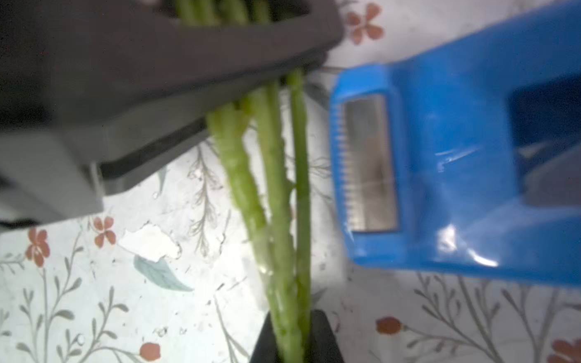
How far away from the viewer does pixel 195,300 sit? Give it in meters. Estimated at 0.118 m.
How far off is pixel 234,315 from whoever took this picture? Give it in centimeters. 11.2 cm from the camera.
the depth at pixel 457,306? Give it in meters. 0.088 m.
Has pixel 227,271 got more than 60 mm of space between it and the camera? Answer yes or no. yes
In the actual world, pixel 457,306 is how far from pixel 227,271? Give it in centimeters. It comes to 8.2 cm.
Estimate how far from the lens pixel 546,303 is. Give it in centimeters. 8.0 cm from the camera.
